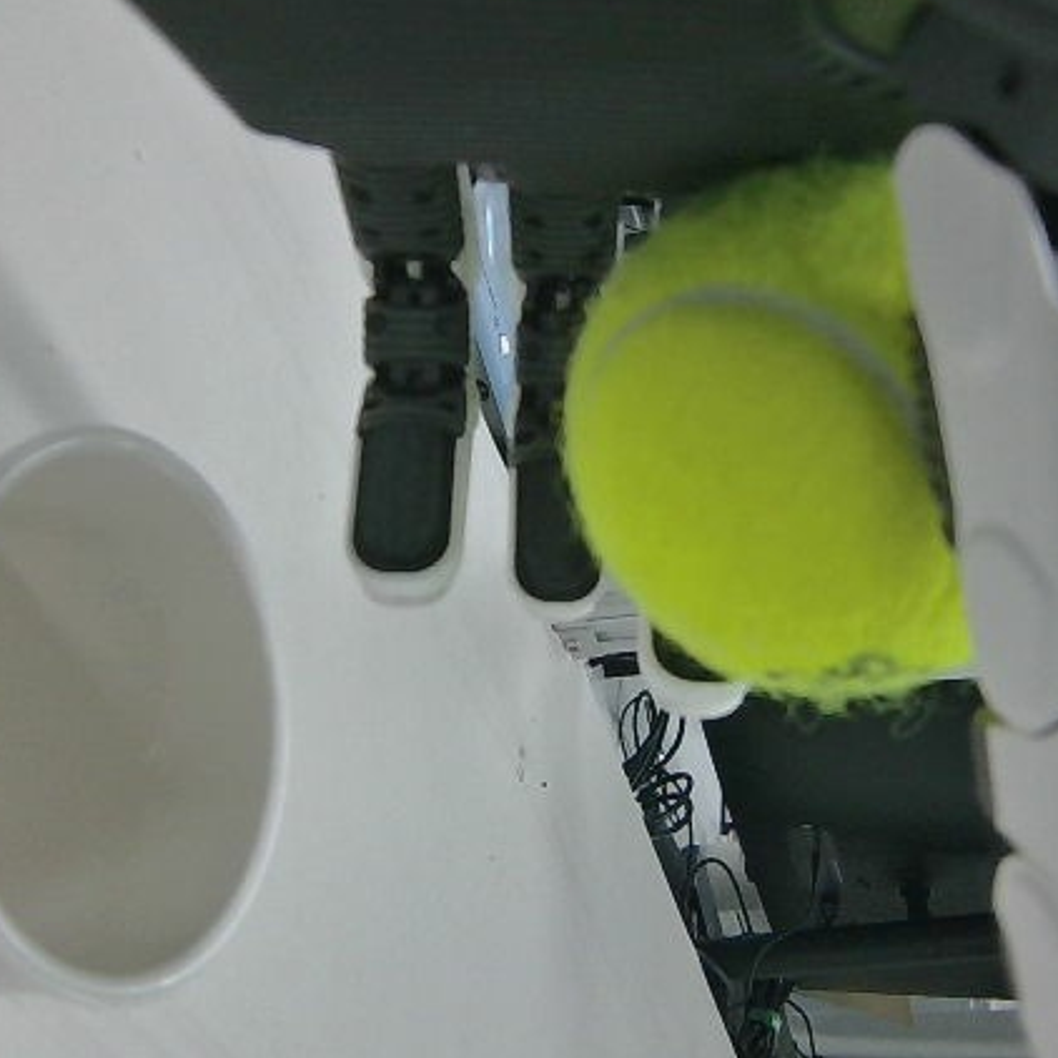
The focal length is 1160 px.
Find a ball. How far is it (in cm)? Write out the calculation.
Location: (743, 419)
Edges: (708, 197), (792, 696)
Apparent span = √((792 − 708)² + (696 − 197)²) = 506 px
Physical span ≈ 5.0 cm
Distance from the camera = focal length × physical span / apparent span = 1160 × 5.0 / 506 = 11.5 cm
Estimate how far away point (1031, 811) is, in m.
0.09
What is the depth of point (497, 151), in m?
0.10
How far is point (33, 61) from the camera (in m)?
0.33
